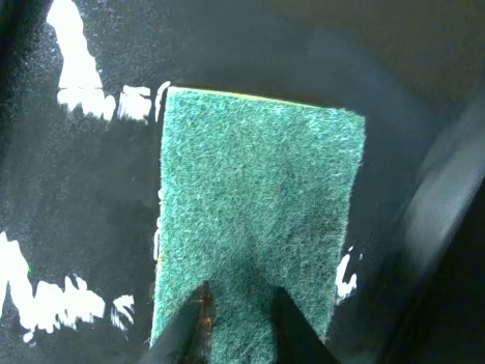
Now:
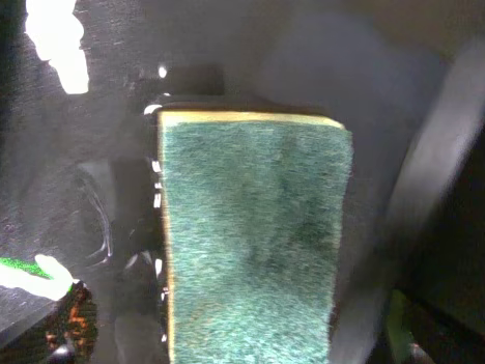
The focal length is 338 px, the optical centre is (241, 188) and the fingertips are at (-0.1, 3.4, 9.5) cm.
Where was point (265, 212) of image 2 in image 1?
[267, 198]
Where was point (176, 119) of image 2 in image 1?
[182, 89]
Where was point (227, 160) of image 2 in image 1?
[230, 135]
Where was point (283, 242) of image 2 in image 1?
[282, 233]
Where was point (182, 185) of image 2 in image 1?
[180, 155]
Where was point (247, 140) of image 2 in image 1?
[252, 117]
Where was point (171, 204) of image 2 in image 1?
[166, 174]
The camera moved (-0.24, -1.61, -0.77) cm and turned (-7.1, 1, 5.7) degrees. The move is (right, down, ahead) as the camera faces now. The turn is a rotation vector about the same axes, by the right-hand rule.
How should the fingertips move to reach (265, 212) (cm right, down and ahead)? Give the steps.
In image 1: (267, 198)
Lens distortion: small
With the camera's turn undone = (267, 198) rotated by (7.1, -1, -5.7) degrees = (260, 154)
Parallax in y = 154 − 212 = -58 px
Pixels from centre = 154 − 188 = -34 px
Depth = (focal length × move down − pixels from centre × move ahead) / parallax = (338 × (-1.61) − (-34) × (-0.77)) / (-58) = (-544.18 − 26.18) / (-58) = -570.36 / (-58) = 9.8 cm
Right of the camera = (x − centre x) × depth / focal length = (265 − 241) × 9.8 / 338 = 0.7 cm
Down from the camera = (y − centre y) × depth / focal length = (212 − 188) × 9.8 / 338 = 0.7 cm
From the fingertips = (right, down, depth) − fingertips = (0.7, 0.7, 9.8) − (-0.1, 3.4, 9.5) = (0.8, -2.7, 0.3) cm
Would closing now pinch that exact spot? no
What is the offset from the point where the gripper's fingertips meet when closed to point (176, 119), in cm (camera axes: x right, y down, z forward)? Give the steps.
In image 1: (182, 89)
Lens distortion: small
With the camera's turn undone = (182, 89) rotated by (7.1, -1, -5.7) degrees = (161, 48)
Parallax in y = 48 − 119 = -71 px
Pixels from centre = 48 − 188 = -140 px
Depth = (focal length × move down − pixels from centre × move ahead) / parallax = (338 × (-1.61) − (-140) × (-0.77)) / (-71) = (-544.18 − 107.8) / (-71) = -651.98 / (-71) = 9.2 cm
Right of the camera = (x − centre x) × depth / focal length = (176 − 241) × 9.2 / 338 = -1.8 cm
Down from the camera = (y − centre y) × depth / focal length = (119 − 188) × 9.2 / 338 = -1.9 cm
From the fingertips = (right, down, depth) − fingertips = (-1.8, -1.9, 9.2) − (-0.1, 3.4, 9.5) = (-1.7, -5.3, -0.3) cm
Would closing now pinch that exact spot? no
